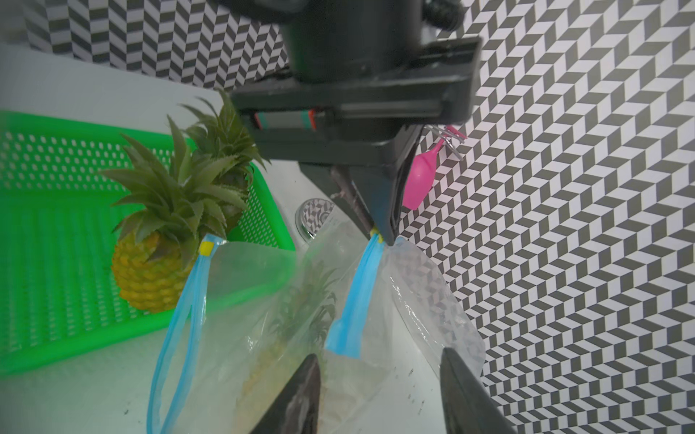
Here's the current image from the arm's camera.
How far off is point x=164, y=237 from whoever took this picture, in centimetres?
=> 22.9 cm.
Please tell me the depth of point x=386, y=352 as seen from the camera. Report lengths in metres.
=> 0.502 m.
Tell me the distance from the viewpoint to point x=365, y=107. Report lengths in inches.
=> 3.4 in.
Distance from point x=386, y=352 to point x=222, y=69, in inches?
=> 30.3 in.
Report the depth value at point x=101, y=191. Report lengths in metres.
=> 0.340 m.
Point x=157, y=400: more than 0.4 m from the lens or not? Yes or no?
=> No.
